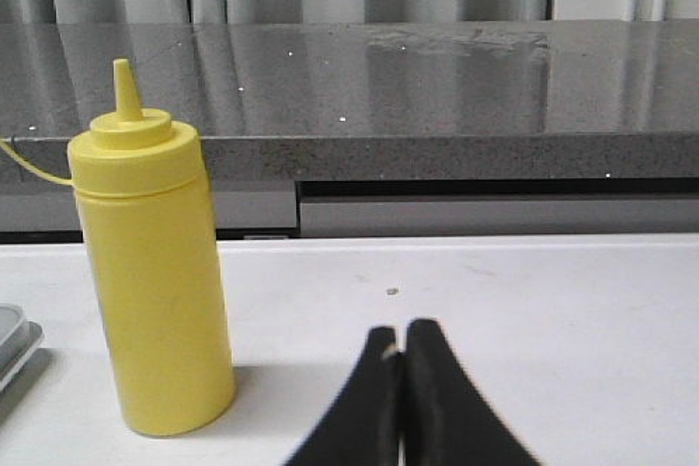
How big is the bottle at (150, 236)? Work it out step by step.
Actual span ≈ 20.0 cm
Opposite edges: (115, 61), (189, 430)
Span in pixels = √((189 - 115)² + (430 - 61)²) = 376 px
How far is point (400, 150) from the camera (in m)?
0.568
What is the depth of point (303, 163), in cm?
57.2
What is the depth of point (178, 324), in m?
0.363
